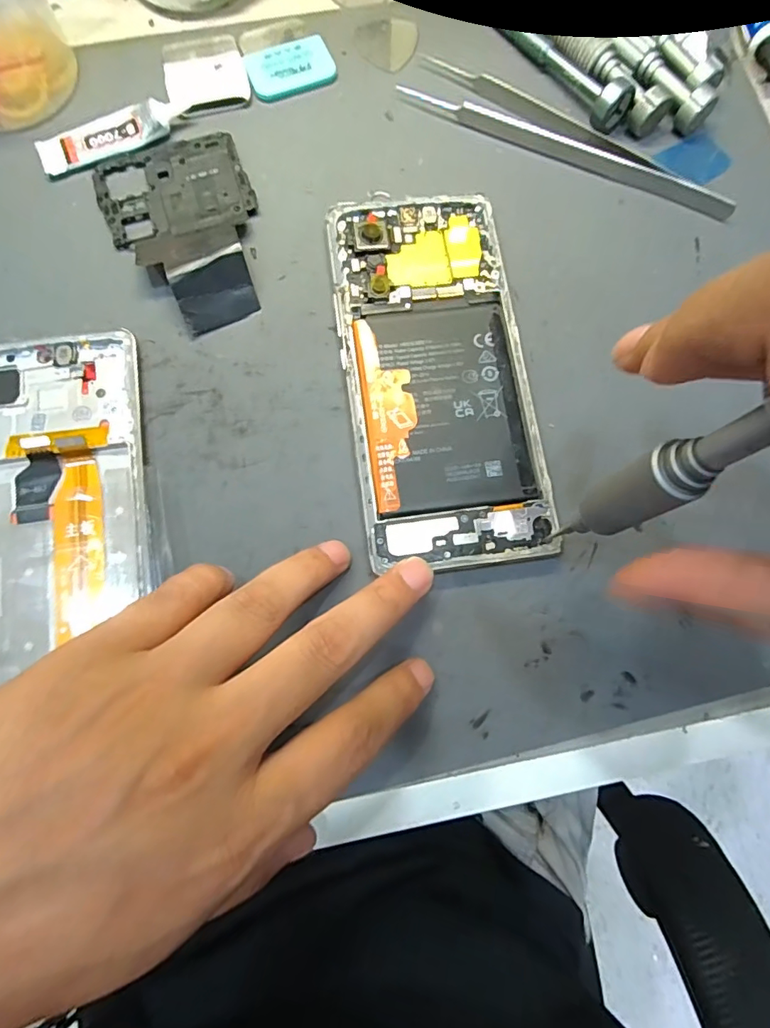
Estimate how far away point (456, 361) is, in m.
0.20
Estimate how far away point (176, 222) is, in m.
0.20
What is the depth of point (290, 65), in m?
0.23
